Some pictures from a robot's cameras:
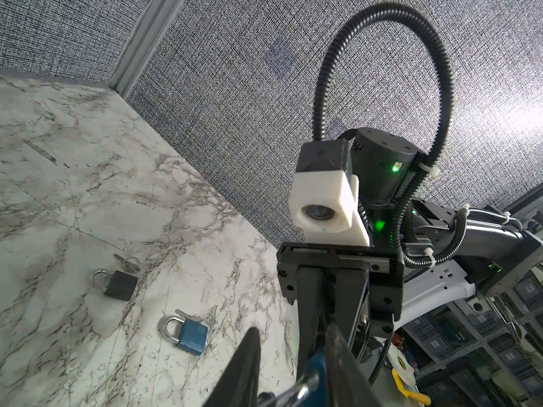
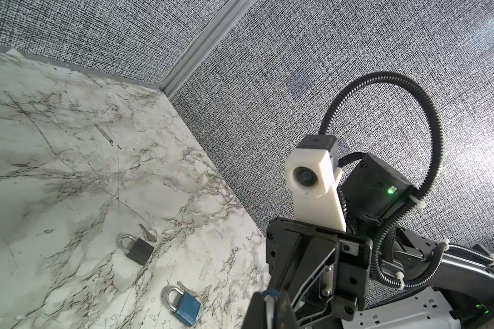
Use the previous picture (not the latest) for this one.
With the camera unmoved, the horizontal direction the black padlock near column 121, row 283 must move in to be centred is right.
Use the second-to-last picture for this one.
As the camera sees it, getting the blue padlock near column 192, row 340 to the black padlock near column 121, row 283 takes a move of 8.2 centimetres left, 7.9 centimetres up and 2.0 centimetres back.
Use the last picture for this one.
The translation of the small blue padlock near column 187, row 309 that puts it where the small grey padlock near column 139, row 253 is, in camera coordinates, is 6.9 centimetres left, 8.6 centimetres up and 1.1 centimetres back.
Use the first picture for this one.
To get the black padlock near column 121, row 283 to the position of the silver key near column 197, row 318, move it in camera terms 7.4 centimetres right, 6.8 centimetres down and 5.6 centimetres forward.
